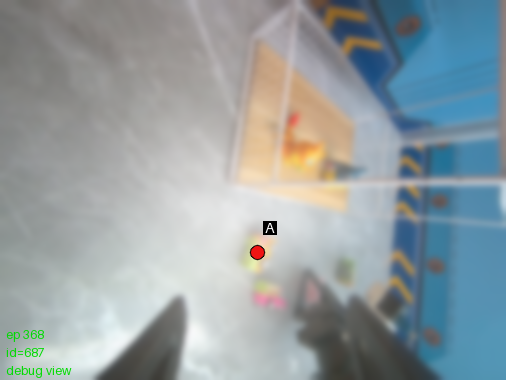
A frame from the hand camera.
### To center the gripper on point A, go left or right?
left

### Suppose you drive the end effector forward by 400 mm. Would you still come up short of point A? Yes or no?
No.

